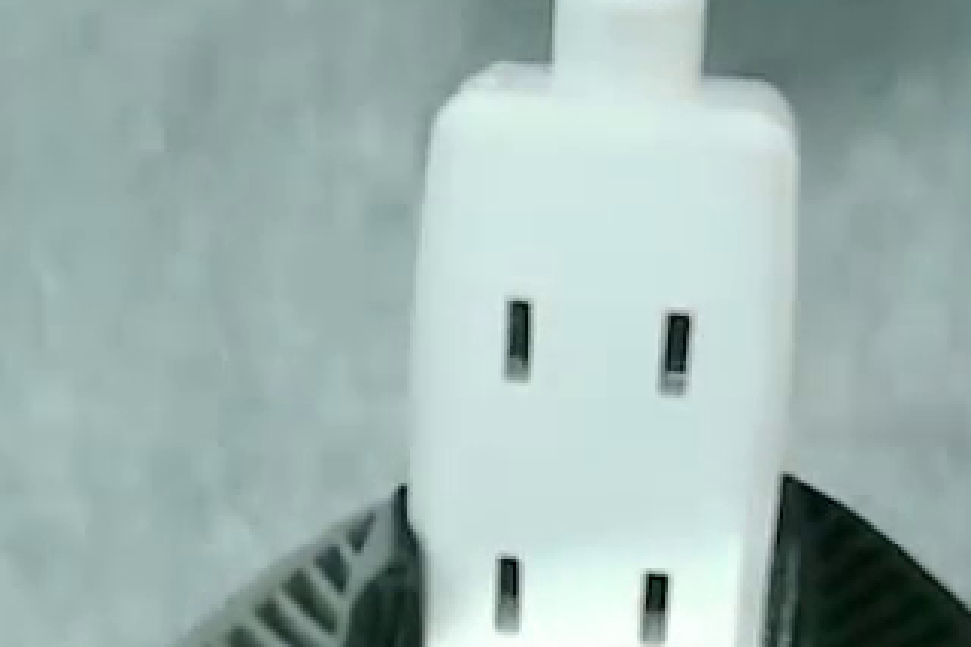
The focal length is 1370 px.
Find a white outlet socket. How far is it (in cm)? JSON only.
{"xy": [608, 335], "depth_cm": 10.9}
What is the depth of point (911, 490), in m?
0.186
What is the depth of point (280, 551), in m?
0.197
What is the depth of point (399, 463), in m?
0.191
